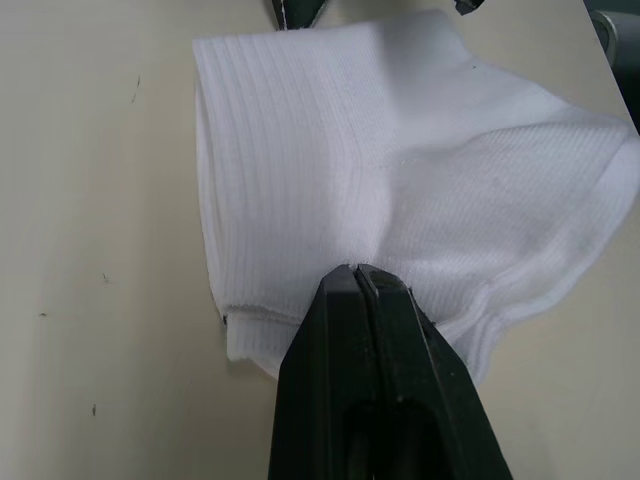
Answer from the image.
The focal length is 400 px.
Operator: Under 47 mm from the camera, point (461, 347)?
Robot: No
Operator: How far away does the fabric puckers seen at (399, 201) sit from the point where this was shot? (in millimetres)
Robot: Somewhere near 100 mm.
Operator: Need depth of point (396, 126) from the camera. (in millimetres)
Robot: I'd estimate 113 mm.
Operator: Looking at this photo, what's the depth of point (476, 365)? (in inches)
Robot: The depth is 3.8 in.
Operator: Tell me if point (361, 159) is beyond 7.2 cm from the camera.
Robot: Yes
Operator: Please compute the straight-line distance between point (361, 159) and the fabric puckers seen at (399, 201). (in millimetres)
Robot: 16 mm
